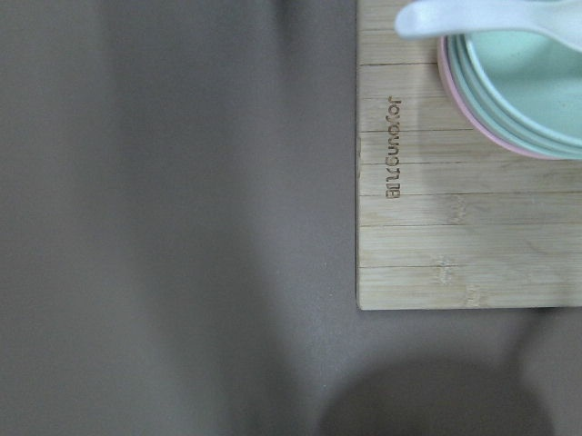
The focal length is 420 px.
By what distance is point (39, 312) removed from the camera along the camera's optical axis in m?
0.336

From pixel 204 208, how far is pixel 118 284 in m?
0.092

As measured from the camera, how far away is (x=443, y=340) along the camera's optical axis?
33.2 centimetres

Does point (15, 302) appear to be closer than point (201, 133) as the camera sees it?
No

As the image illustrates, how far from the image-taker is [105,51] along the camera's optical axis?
0.305 meters

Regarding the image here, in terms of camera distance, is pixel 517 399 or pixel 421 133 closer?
pixel 421 133

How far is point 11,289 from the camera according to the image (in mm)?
334

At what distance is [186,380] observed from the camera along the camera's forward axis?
1.121ft

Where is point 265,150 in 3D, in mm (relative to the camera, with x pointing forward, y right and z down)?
(313, -19, -50)

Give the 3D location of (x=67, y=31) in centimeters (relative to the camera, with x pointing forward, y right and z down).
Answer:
(30.4, -16.3, -13.5)

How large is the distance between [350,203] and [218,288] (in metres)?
0.122

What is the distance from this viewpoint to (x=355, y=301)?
0.329 meters

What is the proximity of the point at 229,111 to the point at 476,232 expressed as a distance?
200 millimetres

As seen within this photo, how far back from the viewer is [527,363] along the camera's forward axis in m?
0.333

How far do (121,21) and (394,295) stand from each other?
0.923ft

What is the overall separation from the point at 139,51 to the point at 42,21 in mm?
74

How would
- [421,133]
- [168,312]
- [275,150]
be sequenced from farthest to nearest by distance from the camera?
[168,312], [275,150], [421,133]

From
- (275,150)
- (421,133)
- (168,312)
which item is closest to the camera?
(421,133)

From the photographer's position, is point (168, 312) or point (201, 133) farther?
point (168, 312)

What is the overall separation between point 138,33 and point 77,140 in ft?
0.299

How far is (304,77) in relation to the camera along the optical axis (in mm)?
305

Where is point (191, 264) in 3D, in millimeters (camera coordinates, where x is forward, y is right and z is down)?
(328, -78, 38)

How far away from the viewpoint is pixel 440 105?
29.0 centimetres
